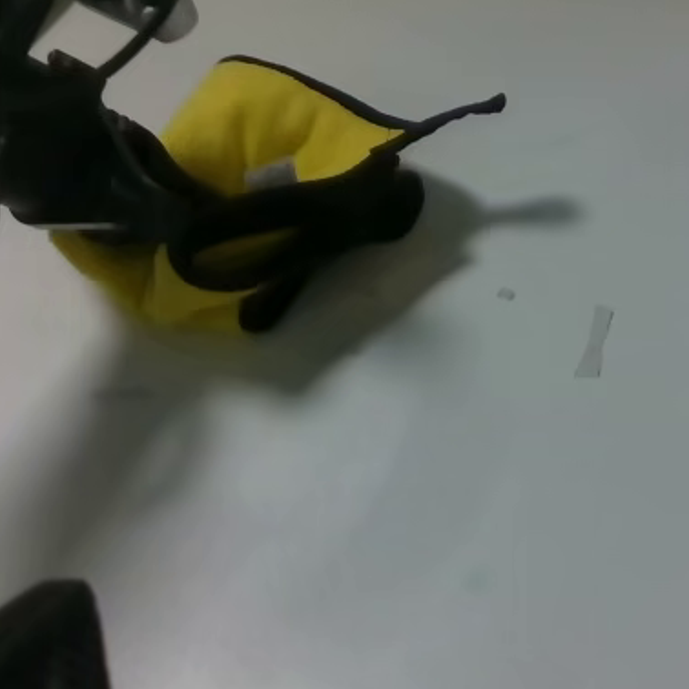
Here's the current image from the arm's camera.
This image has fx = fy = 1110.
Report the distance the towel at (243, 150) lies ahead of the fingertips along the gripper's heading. 39.4 cm.
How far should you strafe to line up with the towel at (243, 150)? Left by 10.1 cm.
